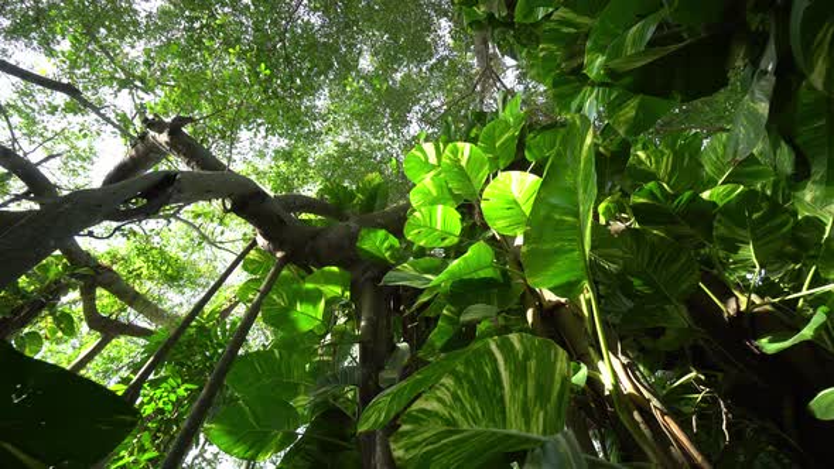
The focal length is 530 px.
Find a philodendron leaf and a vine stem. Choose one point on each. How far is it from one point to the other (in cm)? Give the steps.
Philodendron leaf: pixel (563, 216), depth ~ 139.9 cm
Vine stem: pixel (601, 338), depth ~ 147.2 cm
Difference in the image plane ~ 36.0 cm
Depth difference = 147.2 - 139.9 = 7.3 cm
Total distance = sqrt(difference in the image plane**2 + depth difference**2) = sqrt(36.0**2 + 7.3**2) = 36.7 cm
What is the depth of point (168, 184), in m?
1.702
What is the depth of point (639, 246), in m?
1.780
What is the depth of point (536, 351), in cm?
120.8
